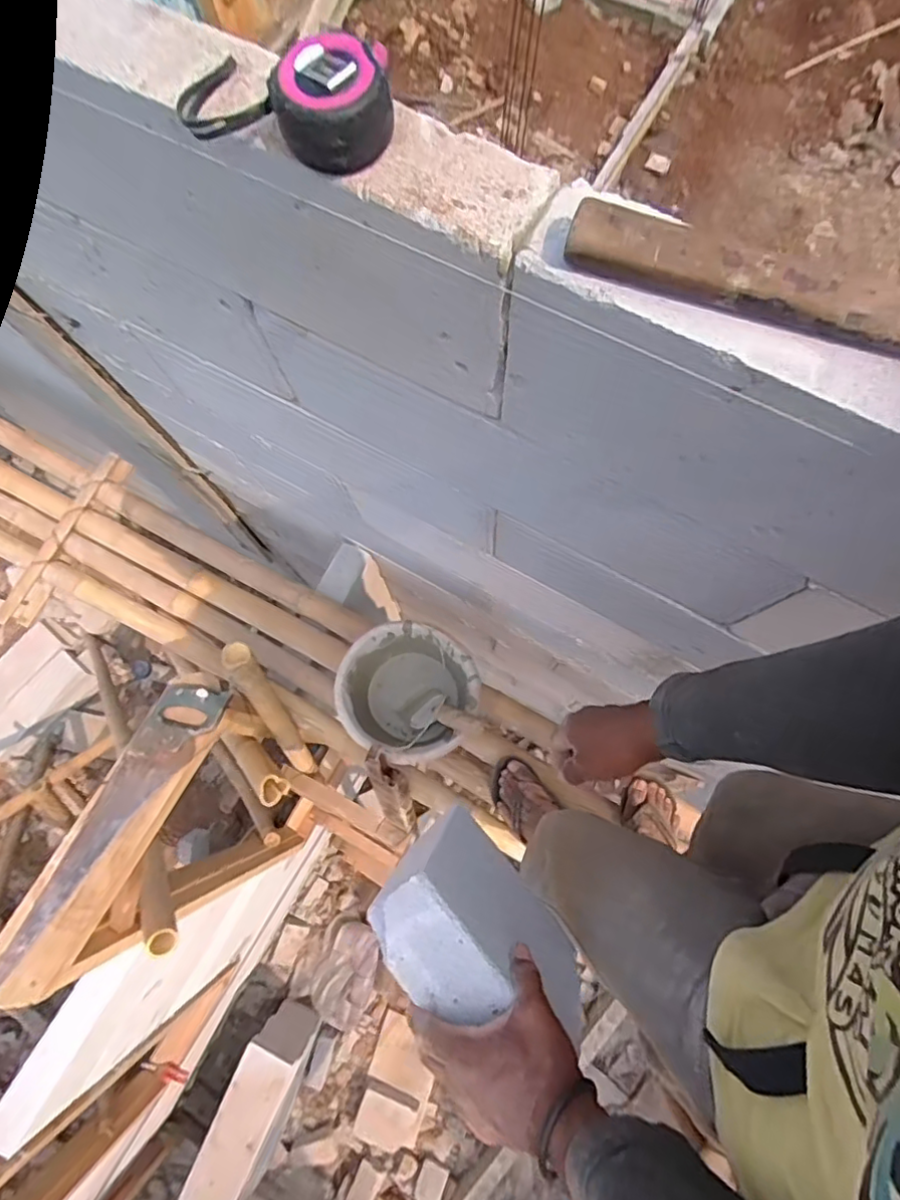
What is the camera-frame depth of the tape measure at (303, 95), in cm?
37.1
